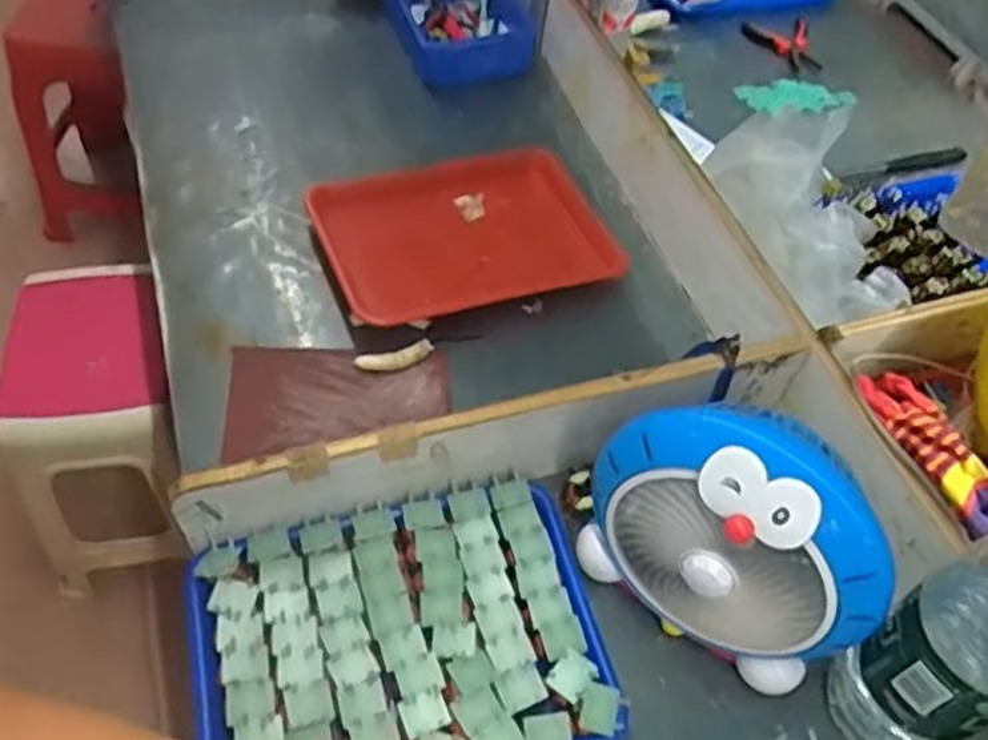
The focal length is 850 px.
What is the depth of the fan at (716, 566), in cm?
69.5
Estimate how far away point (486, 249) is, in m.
1.006
